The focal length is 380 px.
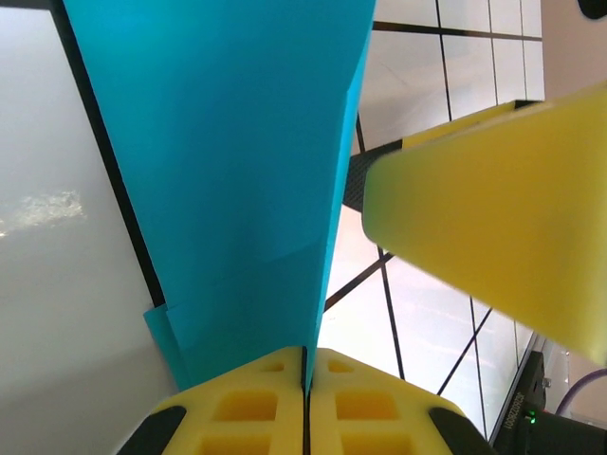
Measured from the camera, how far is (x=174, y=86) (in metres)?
0.086

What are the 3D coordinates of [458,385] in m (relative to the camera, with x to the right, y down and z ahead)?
(0.102, 0.102, 0.243)

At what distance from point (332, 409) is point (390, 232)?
0.032 m

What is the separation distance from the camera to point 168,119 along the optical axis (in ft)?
0.286

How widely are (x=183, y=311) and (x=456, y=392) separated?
0.213m

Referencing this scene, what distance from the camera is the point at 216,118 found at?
0.090 meters

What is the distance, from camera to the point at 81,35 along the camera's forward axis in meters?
0.077

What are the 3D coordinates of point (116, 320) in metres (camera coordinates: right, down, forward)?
(-0.042, 0.021, 0.085)

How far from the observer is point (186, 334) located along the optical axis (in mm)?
95

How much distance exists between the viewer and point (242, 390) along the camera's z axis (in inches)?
2.74

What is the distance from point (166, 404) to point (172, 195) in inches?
1.85

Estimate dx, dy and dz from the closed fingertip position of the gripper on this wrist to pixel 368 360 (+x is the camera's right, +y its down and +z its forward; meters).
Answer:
(0.028, 0.023, 0.069)

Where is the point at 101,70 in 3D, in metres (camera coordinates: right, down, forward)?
(-0.043, -0.034, 0.080)

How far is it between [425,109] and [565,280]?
6.75 inches

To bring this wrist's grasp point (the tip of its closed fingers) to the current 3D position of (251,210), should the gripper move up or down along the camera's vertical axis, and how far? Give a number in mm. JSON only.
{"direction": "up", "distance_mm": 39}

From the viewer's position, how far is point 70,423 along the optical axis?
0.258ft

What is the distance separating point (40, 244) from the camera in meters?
0.074

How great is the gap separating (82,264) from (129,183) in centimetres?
2.1

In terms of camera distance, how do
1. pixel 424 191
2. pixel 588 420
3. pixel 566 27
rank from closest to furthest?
pixel 424 191
pixel 566 27
pixel 588 420

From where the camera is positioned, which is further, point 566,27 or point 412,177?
point 566,27

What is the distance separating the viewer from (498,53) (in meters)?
0.295

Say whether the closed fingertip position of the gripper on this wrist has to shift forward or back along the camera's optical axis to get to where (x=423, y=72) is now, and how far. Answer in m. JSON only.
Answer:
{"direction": "forward", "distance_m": 0.104}

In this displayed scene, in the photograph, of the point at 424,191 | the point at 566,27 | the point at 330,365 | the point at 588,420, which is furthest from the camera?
the point at 588,420

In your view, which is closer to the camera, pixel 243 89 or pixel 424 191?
pixel 424 191

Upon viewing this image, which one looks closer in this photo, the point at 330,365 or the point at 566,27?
the point at 330,365

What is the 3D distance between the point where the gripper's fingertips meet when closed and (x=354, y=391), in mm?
26

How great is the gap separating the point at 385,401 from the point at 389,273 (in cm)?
11.0
